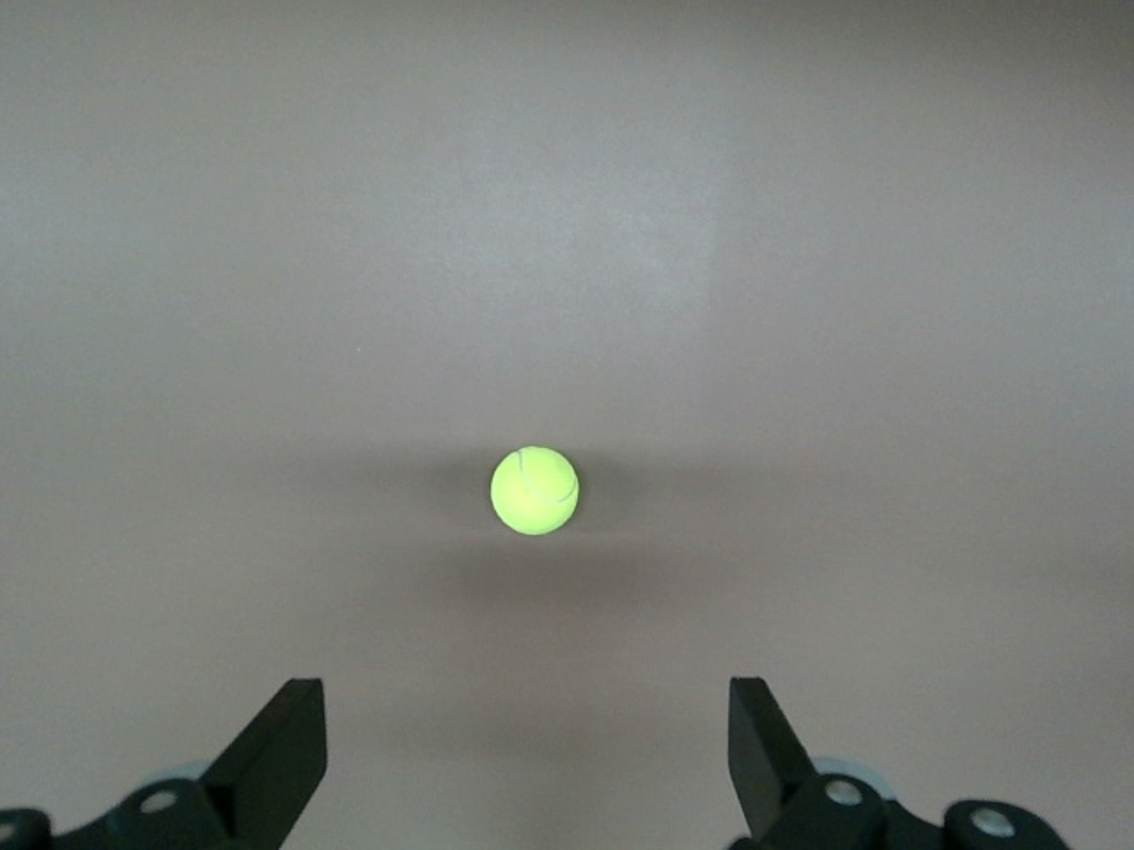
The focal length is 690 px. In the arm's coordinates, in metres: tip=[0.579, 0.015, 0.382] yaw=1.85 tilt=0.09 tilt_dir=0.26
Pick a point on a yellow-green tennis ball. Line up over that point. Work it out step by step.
Yellow-green tennis ball: at (534, 479)
Spot straight below the gripper: (560, 427)
Error right in the image ≈ -0.016 m
Error up in the image ≈ -0.020 m
Image right, in the arm's axes = (cos(yaw), sin(yaw)) = (cos(1.85), sin(1.85)) = (-0.276, 0.961)
Image up, in the arm's axes = (-sin(yaw), cos(yaw)) = (-0.961, -0.276)
Move = error right × image right + error up × image up = -0.016 × (-0.276, 0.961) + (-0.020) × (-0.961, -0.276) = (0.024, -0.010) m
Target = tip + move = (0.579, 0.015) + (0.024, -0.010) = (0.603, 0.005) m
Length of the move = √(0.024² + (-0.010)²) = 0.026 m
Lined up before moving (within 0.02 m)? 0.026 ≥ 0.02, so no
